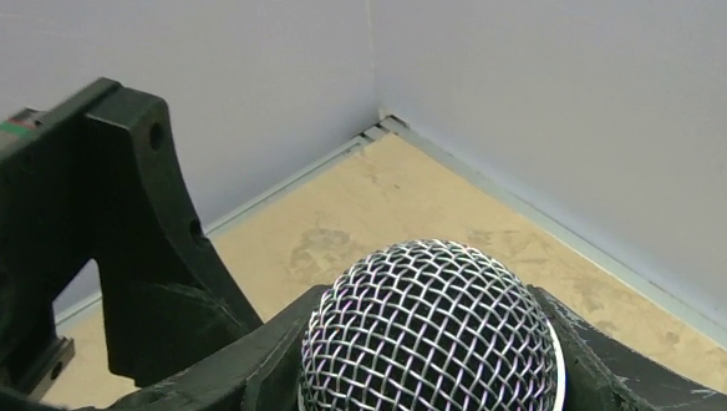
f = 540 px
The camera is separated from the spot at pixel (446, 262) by 10.8 centimetres.
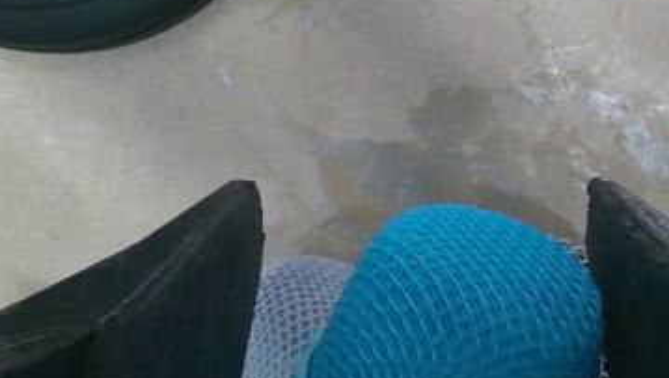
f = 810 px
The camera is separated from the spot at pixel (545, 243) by 13.2 centimetres.
